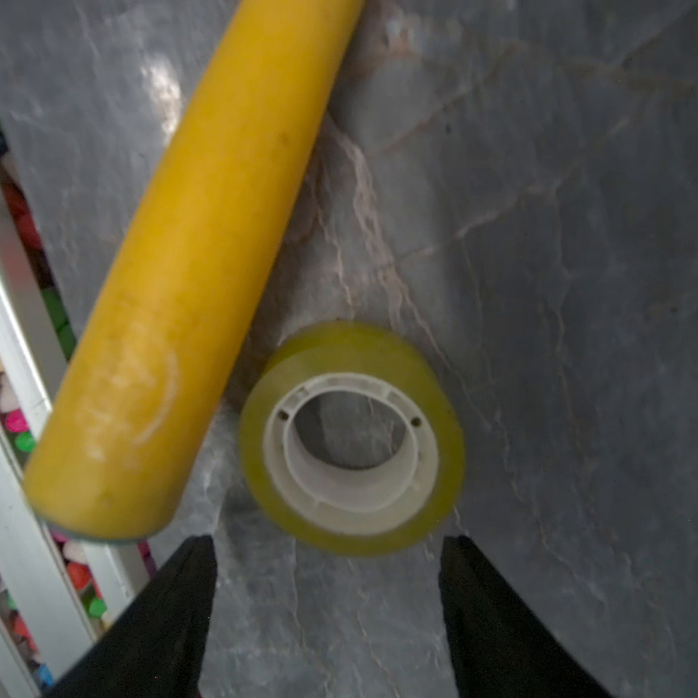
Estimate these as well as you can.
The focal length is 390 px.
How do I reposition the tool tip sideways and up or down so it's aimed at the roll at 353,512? 6 millimeters right, 17 millimeters up
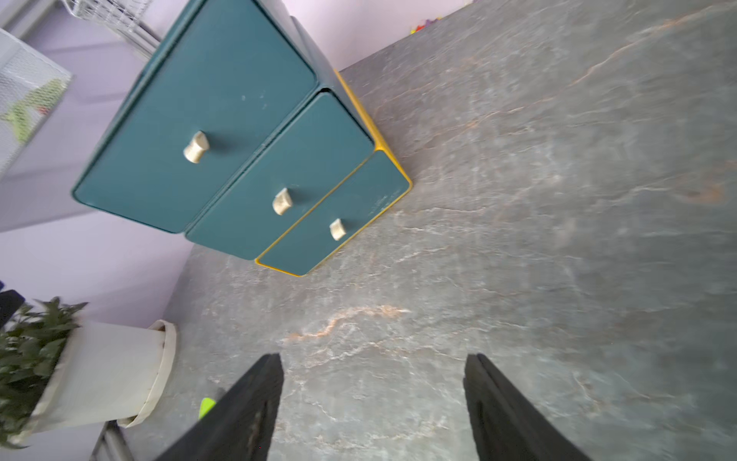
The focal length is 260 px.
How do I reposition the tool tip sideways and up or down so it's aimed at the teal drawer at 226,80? 93 millimeters left, 91 millimeters up
